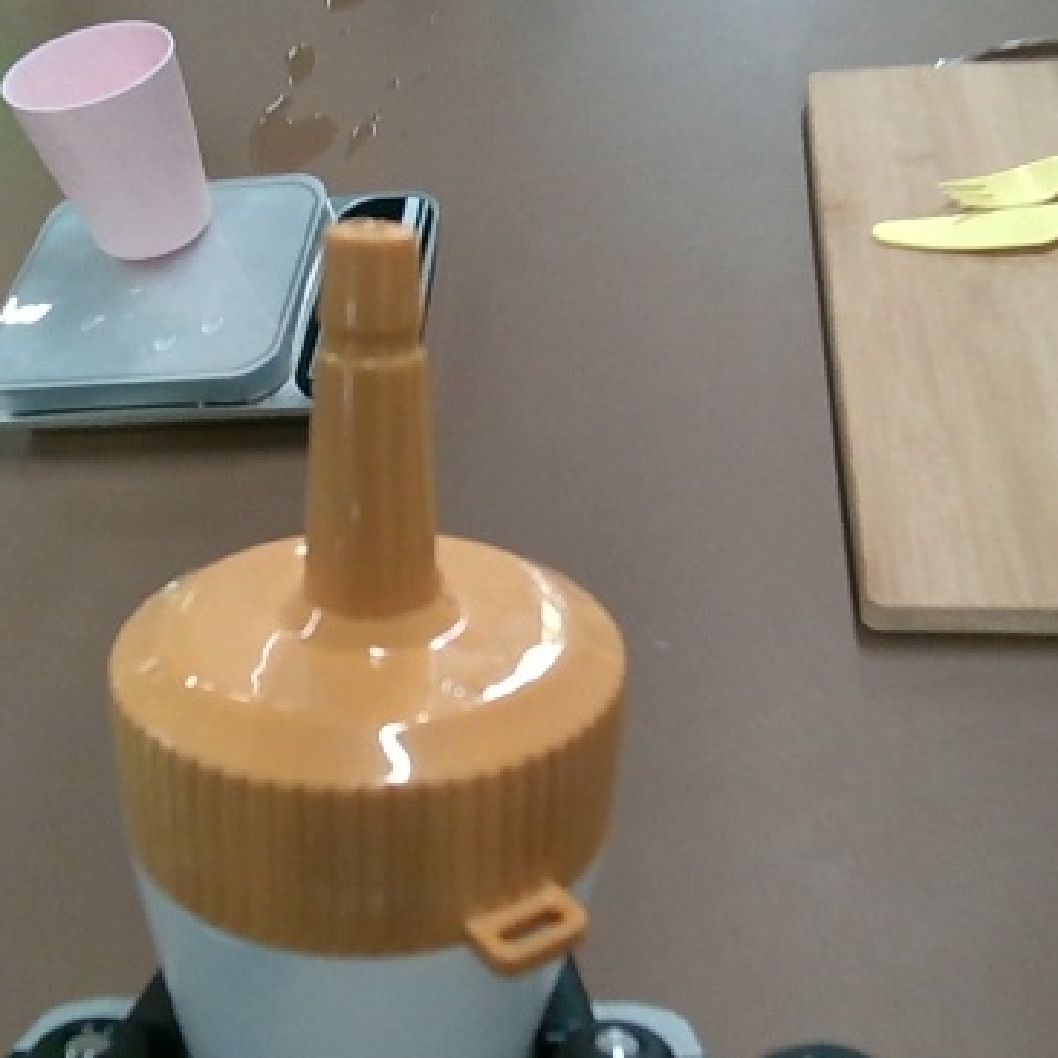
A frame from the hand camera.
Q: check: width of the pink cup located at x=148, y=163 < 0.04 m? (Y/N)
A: N
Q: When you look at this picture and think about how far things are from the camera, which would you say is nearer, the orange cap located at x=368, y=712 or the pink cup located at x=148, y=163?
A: the orange cap
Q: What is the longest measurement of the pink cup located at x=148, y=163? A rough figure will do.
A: 10 cm
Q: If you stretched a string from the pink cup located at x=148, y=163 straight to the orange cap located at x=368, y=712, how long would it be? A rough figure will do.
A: 45 cm
